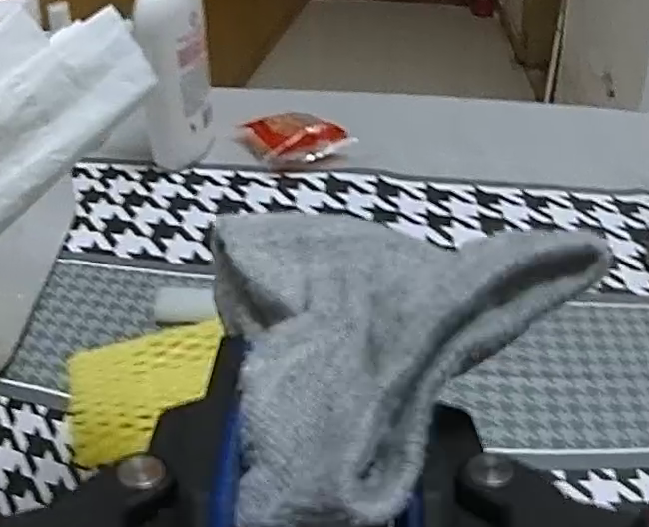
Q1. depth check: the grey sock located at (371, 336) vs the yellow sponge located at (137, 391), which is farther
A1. I'd go with the yellow sponge.

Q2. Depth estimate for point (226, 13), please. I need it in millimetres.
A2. 2178mm from the camera.

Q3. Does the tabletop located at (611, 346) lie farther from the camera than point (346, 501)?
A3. Yes.

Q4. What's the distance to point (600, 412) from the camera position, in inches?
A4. The camera is 10.6in from point (600, 412).

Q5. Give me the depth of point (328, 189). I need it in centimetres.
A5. Approximately 43.6cm.

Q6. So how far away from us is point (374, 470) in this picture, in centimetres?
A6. The camera is 8.5cm from point (374, 470).

